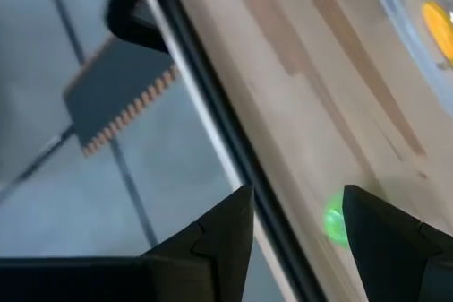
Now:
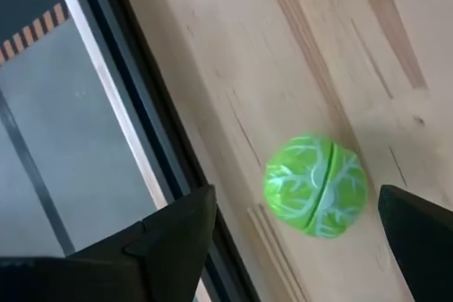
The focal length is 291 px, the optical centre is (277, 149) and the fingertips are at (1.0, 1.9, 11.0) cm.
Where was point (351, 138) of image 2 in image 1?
[378, 187]
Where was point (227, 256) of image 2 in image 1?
[305, 270]
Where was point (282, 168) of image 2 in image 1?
[332, 211]
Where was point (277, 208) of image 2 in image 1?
[332, 236]
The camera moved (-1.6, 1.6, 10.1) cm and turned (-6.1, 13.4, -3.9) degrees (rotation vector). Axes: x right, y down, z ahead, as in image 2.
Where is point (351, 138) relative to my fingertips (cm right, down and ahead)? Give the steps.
Same point in image 1: (378, 187)
Lens distortion: small
Corrected for the turn = (378, 187) rotated by (6.1, -13.4, 3.9) degrees = (304, 159)
Parallax in x = 304 - 351 = -47 px
Pixels from centre = 304 - 277 = 27 px
Depth = (focal length × move right - pixels from centre × move ahead) / parallax = (291 × (-1.6) - 27 × 10.1) / (-47) = (-465.6 - 272.7) / (-47) = -738.3 / (-47) = 15.7 cm
Right of the camera = (x - centre x) × depth / focal length = (351 - 277) × 15.7 / 291 = 4.0 cm
Down from the camera = (y - centre y) × depth / focal length = (138 - 149) × 15.7 / 291 = -0.6 cm
From the fingertips = (right, down, depth) - fingertips = (4.0, -0.6, 15.7) - (1.0, 1.9, 11.0) = (3.0, -2.5, 4.7) cm
Is that point where the fingertips would close? no
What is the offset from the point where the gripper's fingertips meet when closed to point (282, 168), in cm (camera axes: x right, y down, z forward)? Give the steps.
Same point in image 1: (332, 211)
Lens distortion: small
Corrected for the turn = (332, 211) rotated by (6.1, -13.4, 3.9) degrees = (260, 180)
Parallax in x = 260 - 282 = -22 px
Pixels from centre = 260 - 277 = -17 px
Depth = (focal length × move right - pixels from centre × move ahead) / parallax = (291 × (-1.6) - (-17) × 10.1) / (-22) = (-465.6 - (-171.7)) / (-22) = -293.9 / (-22) = 13.4 cm
Right of the camera = (x - centre x) × depth / focal length = (282 - 277) × 13.4 / 291 = 0.2 cm
Down from the camera = (y - centre y) × depth / focal length = (168 - 149) × 13.4 / 291 = 0.9 cm
From the fingertips = (right, down, depth) - fingertips = (0.2, 0.9, 13.4) - (1.0, 1.9, 11.0) = (-0.8, -1.0, 2.4) cm
Is that point where the fingertips would close? no
